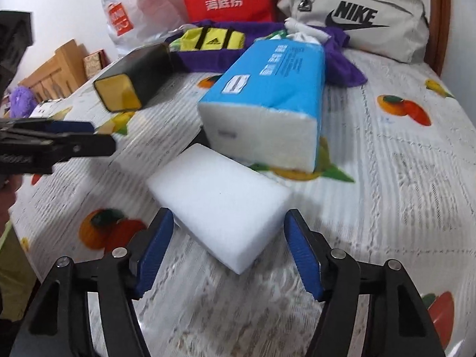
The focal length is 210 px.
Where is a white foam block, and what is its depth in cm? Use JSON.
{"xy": [221, 202], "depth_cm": 11.1}
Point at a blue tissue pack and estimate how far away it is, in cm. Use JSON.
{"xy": [268, 97], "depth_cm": 13.2}
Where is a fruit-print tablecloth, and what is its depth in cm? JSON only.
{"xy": [393, 165], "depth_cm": 14.0}
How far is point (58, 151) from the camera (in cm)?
9.8
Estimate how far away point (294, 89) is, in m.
0.134
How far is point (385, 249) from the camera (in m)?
0.098
